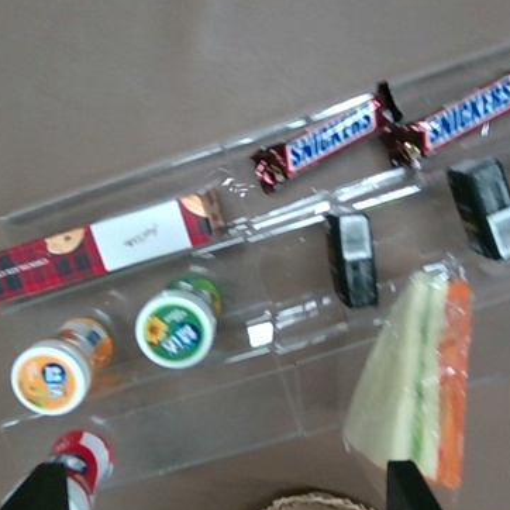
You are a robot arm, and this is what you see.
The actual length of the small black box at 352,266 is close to 7.0 centimetres.
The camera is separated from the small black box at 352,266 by 40.4 centimetres.
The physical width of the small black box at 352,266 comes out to 3.2 centimetres.
